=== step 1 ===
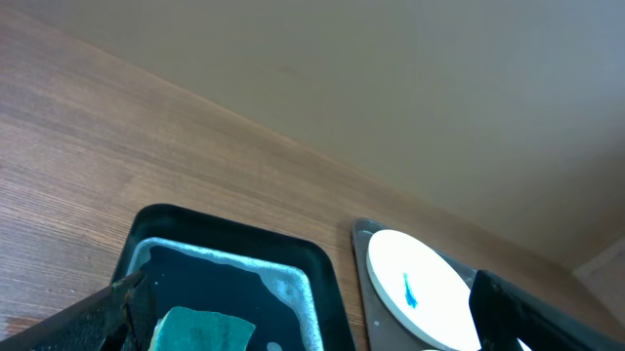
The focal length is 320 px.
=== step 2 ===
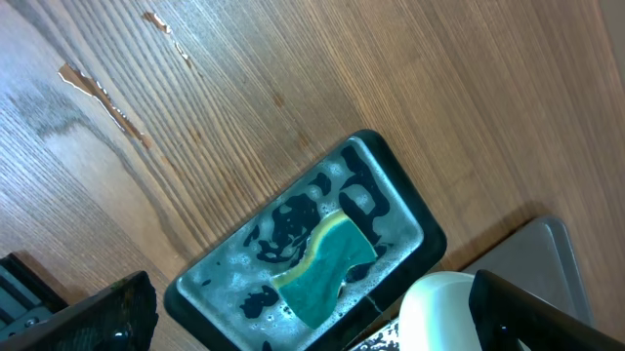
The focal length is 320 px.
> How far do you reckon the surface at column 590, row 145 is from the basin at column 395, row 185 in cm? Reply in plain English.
I get 33 cm.
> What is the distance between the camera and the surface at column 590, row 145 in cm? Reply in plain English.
It's about 46 cm away.
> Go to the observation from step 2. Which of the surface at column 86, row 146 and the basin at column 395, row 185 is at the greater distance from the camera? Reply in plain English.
The basin at column 395, row 185 lies farther out.
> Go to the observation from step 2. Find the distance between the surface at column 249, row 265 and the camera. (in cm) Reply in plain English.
Close to 35 cm.
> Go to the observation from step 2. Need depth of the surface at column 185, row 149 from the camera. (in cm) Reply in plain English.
Maybe 31 cm.
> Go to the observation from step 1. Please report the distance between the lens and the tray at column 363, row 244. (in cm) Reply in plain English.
The camera is 45 cm from the tray at column 363, row 244.
